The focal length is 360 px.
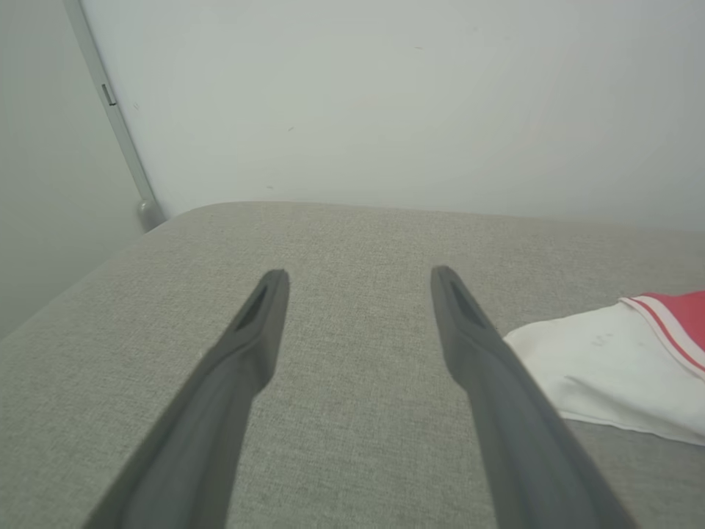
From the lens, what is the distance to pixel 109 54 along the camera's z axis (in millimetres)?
615

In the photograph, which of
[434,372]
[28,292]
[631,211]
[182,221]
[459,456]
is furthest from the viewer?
[28,292]

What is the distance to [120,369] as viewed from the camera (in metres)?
0.25

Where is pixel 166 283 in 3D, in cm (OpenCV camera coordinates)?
(-16.5, 1.6, 32.8)

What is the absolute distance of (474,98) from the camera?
1.628 feet

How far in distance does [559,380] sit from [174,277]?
1.036 feet

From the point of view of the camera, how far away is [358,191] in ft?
2.07

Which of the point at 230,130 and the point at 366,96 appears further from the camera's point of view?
the point at 230,130

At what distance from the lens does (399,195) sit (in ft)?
2.01

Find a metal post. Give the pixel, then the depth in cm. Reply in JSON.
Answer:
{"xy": [118, 125], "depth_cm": 67.3}

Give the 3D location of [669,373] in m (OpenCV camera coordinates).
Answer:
(0.176, 0.061, 0.185)

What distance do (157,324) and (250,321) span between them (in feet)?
0.77

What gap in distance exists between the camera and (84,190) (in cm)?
63.6

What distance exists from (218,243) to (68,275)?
16.84 inches

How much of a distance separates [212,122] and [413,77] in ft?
1.18

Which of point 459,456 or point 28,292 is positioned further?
point 28,292

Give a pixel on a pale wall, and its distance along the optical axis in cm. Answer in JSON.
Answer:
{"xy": [422, 103], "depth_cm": 52.1}

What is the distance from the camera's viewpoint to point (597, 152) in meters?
0.49

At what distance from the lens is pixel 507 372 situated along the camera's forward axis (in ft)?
0.22
